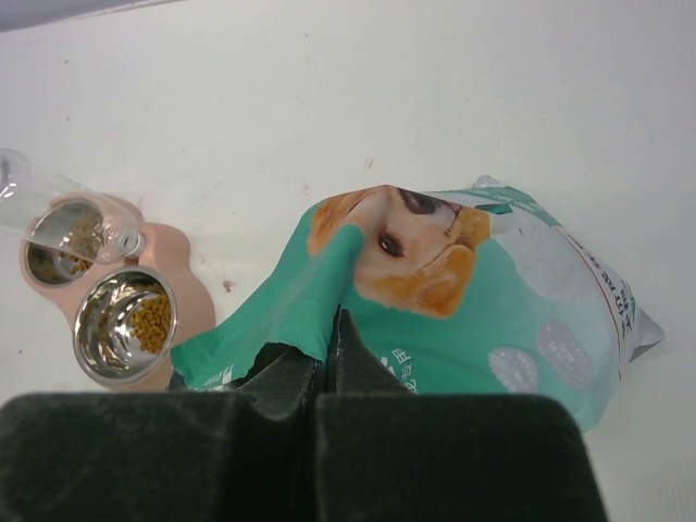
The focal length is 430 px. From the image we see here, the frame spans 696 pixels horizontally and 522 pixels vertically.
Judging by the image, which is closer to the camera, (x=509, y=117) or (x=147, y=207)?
(x=509, y=117)

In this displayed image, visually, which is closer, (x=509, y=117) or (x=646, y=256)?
(x=646, y=256)

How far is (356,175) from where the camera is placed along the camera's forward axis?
0.519 meters

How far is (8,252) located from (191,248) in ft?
0.984

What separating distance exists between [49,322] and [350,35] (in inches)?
21.97

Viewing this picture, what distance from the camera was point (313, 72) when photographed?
1.886 ft

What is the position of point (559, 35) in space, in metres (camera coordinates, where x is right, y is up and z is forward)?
(0.252, 0.275, 0.510)

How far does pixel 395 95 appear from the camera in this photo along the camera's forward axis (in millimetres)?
538

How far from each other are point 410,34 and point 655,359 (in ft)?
1.549

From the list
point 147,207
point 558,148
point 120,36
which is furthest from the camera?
point 120,36

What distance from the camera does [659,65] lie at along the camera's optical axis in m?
0.472

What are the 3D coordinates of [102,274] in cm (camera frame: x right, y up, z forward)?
(-29.3, -1.3, 50.0)

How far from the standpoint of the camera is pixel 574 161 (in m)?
0.465

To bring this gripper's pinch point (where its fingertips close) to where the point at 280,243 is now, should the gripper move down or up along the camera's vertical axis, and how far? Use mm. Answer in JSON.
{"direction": "up", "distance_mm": 44}

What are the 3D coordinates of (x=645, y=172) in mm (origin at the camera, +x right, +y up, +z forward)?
(311, 96, 445)

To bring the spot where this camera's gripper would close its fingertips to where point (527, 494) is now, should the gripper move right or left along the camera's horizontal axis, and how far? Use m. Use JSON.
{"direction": "right", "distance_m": 0.018}

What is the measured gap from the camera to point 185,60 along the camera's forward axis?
63.2cm

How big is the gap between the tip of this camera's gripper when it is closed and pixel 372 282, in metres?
0.027

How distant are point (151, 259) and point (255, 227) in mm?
124

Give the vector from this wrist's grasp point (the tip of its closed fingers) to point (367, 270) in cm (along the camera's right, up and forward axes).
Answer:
(1.2, 1.7, 1.8)

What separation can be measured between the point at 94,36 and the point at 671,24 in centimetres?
82.2

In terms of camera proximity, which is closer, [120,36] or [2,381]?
[2,381]

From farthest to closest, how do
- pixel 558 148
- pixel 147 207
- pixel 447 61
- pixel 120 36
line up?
pixel 120 36
pixel 147 207
pixel 447 61
pixel 558 148

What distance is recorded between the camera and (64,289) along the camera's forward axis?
50.4 centimetres

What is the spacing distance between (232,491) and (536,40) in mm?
607

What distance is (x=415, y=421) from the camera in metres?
0.032

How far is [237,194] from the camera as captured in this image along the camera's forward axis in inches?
21.58
